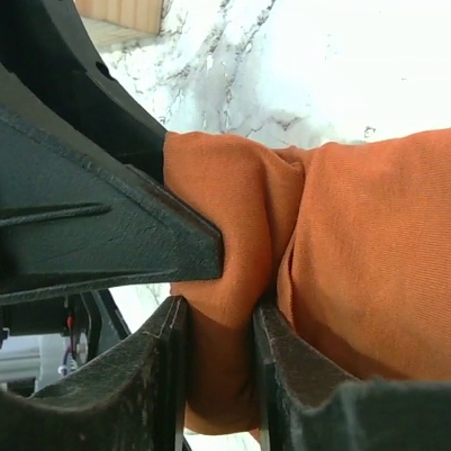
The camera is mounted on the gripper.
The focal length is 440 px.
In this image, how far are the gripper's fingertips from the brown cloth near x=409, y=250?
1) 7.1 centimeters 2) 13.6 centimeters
1)
